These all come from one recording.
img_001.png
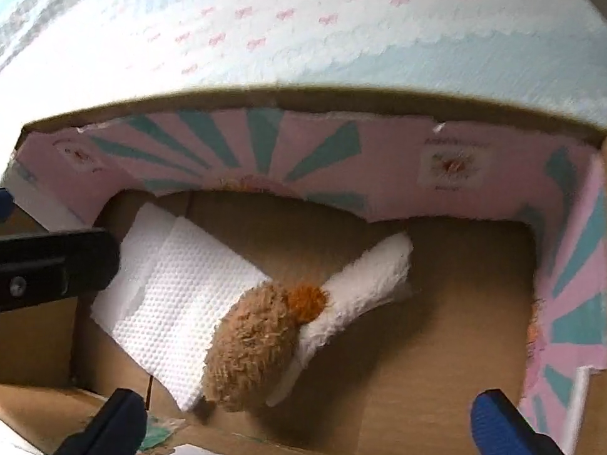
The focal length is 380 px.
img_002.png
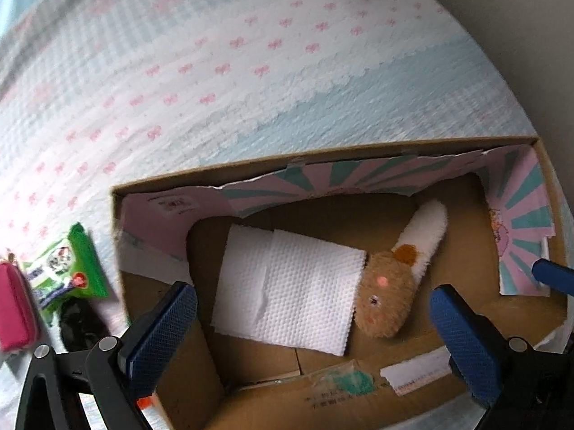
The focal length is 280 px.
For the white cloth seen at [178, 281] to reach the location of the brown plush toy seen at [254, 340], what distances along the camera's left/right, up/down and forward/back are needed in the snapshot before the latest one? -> Right 5.7 centimeters, down 2.8 centimeters, back 5.9 centimeters.
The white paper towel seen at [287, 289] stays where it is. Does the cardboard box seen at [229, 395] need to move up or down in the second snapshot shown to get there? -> Up.
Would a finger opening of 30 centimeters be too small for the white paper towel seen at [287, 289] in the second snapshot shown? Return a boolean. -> False
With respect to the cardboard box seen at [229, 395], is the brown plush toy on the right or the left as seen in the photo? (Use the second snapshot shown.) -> Right.
